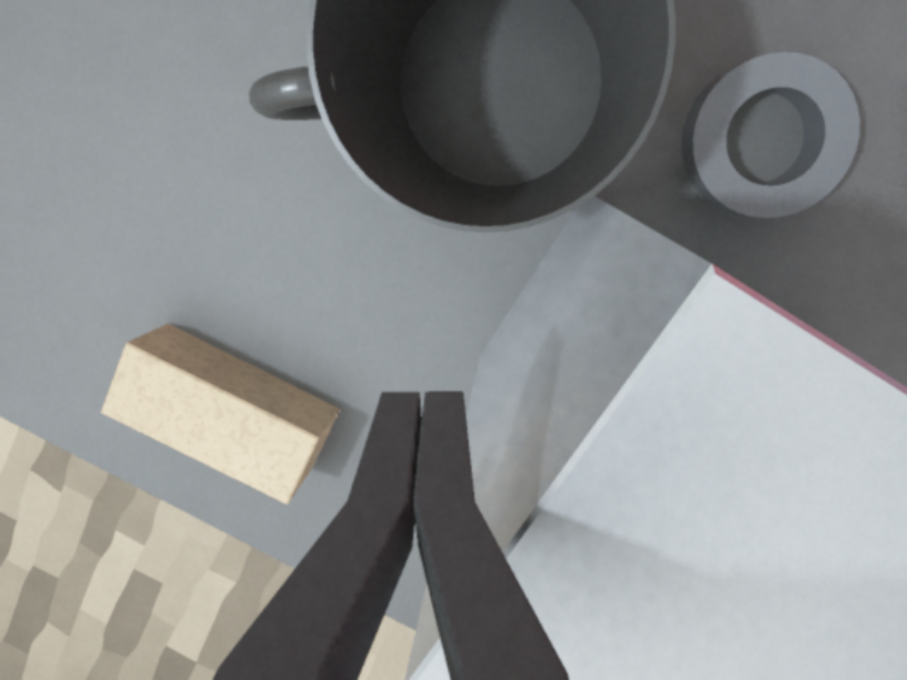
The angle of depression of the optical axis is 74°.
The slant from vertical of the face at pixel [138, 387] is 90°.
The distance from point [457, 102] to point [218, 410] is 15 cm.
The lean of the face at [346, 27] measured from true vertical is 3°.
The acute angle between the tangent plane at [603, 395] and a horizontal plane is 90°.
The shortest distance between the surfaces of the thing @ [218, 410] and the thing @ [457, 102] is 10 cm.
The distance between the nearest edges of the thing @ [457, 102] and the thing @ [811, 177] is 3 cm.
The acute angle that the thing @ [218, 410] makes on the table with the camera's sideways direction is 26°.
